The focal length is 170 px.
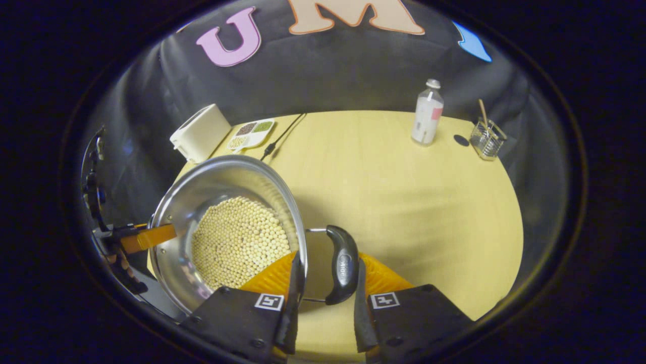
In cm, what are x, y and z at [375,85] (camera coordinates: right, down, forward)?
(15.6, -34.3, 37.7)

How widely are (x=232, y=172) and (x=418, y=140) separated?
40.2 centimetres

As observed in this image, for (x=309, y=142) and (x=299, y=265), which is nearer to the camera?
(x=299, y=265)

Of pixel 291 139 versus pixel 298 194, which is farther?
pixel 291 139

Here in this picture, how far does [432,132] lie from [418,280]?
355 mm

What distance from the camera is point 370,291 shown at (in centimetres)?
7.2

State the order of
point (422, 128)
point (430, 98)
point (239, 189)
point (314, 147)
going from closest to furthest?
point (239, 189) < point (430, 98) < point (422, 128) < point (314, 147)

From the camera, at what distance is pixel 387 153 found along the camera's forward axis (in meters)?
0.347

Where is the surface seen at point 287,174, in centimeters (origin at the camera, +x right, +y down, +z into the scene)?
(-8.1, -3.1, 35.7)

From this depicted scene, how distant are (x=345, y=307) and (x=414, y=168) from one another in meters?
0.325

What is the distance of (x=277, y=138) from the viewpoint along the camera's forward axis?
1.458 ft

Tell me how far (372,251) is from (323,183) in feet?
0.570

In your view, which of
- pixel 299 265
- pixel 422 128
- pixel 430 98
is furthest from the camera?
pixel 422 128

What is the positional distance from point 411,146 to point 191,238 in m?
0.505

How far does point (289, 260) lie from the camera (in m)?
0.114

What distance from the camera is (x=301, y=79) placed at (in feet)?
1.278

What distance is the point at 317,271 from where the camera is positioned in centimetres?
22.1

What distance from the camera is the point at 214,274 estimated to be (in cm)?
14.9

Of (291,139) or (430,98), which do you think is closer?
(430,98)

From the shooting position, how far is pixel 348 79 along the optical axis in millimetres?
374

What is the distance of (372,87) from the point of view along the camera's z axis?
0.388m

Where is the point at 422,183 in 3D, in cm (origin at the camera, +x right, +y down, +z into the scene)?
(20.0, -0.7, 28.4)

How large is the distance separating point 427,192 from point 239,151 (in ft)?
1.643
